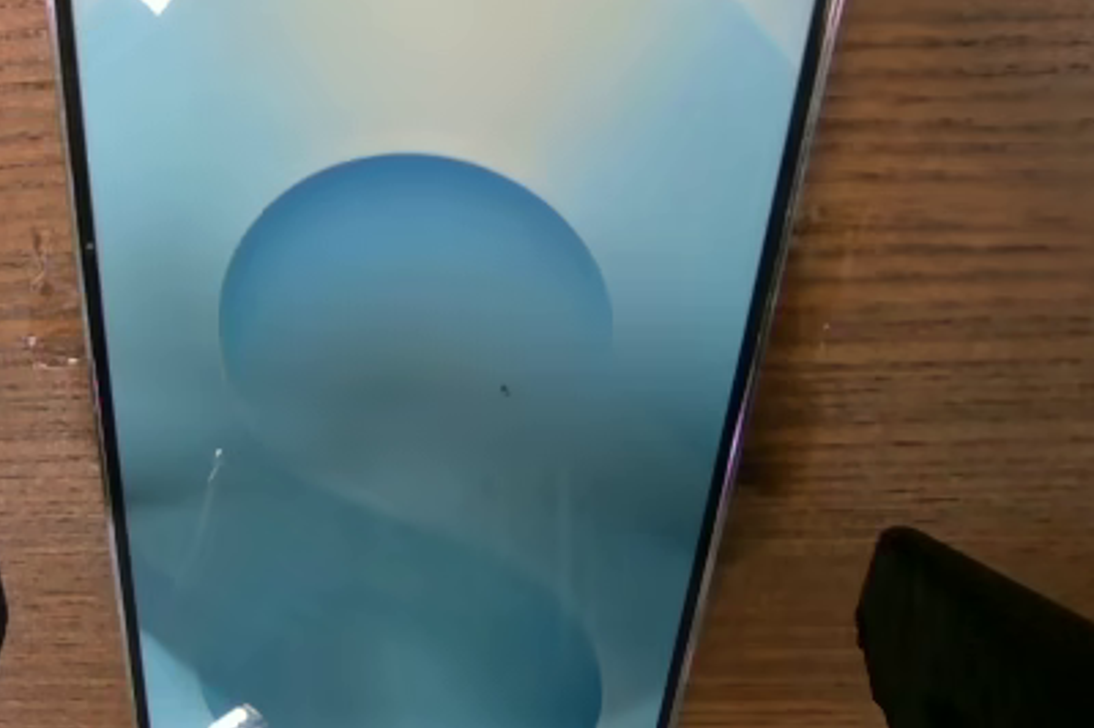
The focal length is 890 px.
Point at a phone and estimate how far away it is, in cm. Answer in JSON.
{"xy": [447, 69], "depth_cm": 8.5}
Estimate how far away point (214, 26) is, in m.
0.085
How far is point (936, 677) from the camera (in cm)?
8.2
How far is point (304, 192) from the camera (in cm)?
9.1
